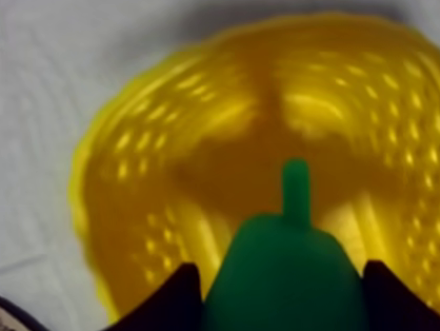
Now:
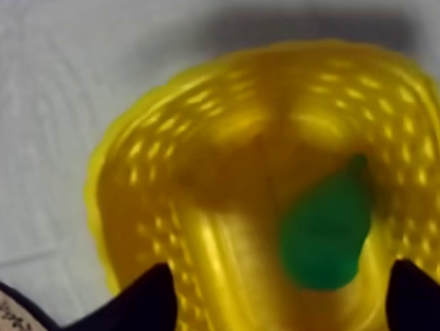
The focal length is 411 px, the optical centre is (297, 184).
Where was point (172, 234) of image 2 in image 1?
[166, 230]
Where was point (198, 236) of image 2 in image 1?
[194, 230]
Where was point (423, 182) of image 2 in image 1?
[435, 160]
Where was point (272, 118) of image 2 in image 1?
[268, 101]
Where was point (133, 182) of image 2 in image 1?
[121, 177]
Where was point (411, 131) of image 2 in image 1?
[419, 106]
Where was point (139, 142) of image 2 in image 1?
[127, 133]
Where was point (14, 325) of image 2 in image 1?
out of view
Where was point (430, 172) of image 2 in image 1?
out of view
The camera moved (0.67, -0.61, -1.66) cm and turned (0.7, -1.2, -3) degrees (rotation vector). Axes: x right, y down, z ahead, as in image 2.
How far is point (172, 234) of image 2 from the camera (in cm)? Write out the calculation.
In image 1: (166, 230)
Lens distortion: too large to triangulate
Estimated depth: about 25.1 cm
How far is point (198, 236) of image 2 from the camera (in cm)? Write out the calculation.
In image 1: (194, 230)
Lens distortion: small
With the camera's turn undone = (194, 230) rotated by (-0.7, 1.2, 3) degrees = (201, 230)
Parallax in y = 230 - 236 = -6 px, too small to triangulate
Estimated depth: about 27.9 cm
